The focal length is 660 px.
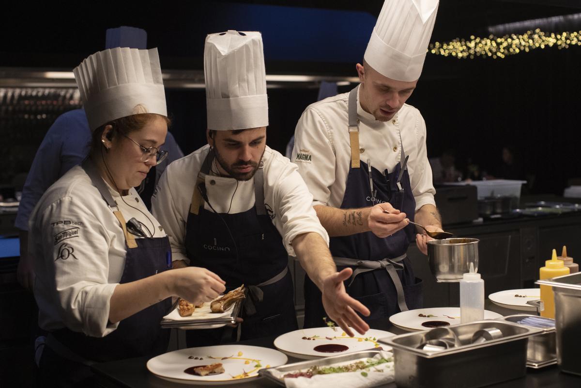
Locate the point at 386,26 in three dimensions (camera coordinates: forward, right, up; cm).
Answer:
(260, 38, 66)

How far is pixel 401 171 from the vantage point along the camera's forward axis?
2.62 meters

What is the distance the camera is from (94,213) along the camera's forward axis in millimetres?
1832

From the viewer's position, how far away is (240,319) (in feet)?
6.05

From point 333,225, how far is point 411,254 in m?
1.91

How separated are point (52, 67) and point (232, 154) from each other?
11.6 ft

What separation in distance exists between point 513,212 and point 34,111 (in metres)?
4.81

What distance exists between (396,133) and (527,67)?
22.5 feet

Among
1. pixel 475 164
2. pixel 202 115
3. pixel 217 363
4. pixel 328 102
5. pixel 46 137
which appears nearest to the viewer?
pixel 217 363

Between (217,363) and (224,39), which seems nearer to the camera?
(217,363)

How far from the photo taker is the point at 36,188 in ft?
10.9

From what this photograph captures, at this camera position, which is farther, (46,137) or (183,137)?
(183,137)

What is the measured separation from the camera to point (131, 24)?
5480 mm

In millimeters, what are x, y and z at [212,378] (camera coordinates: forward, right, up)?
(1566, -184, -435)

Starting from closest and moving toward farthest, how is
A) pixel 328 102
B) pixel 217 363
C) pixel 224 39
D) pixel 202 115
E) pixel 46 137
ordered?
pixel 217 363
pixel 224 39
pixel 328 102
pixel 46 137
pixel 202 115

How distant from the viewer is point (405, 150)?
2.69 meters

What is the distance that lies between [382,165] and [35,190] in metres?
1.80

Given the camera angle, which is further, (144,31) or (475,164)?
(475,164)

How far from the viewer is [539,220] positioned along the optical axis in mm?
4781

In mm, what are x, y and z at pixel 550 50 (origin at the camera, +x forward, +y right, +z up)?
(8562, 3364, 1859)

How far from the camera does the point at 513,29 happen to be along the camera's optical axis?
29.1 feet

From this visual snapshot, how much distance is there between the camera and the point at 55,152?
10.9 feet

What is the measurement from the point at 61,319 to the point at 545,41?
8.09 metres
